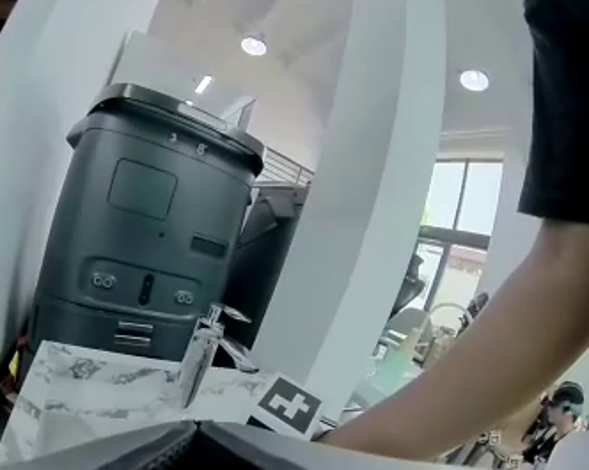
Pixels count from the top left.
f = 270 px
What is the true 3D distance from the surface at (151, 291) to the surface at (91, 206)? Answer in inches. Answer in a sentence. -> The real-world distance between the surface at (151, 291) and the surface at (91, 206) is approximately 10.6 inches.
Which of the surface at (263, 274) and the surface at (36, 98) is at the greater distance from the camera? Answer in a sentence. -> When the surface at (263, 274) and the surface at (36, 98) are compared by camera distance, the farther is the surface at (263, 274).
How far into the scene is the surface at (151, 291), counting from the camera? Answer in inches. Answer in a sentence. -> The distance from the camera to the surface at (151, 291) is 24.2 inches.
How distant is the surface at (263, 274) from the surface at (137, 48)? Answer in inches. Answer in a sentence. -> Going straight from the surface at (137, 48) to the surface at (263, 274) covers 65.5 inches.
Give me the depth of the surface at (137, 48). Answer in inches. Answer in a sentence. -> Measured from the camera, the surface at (137, 48) is 56.2 inches away.
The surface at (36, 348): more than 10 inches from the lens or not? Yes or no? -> Yes.
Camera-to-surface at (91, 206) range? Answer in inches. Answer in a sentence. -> The camera is separated from the surface at (91, 206) by 20.5 inches.
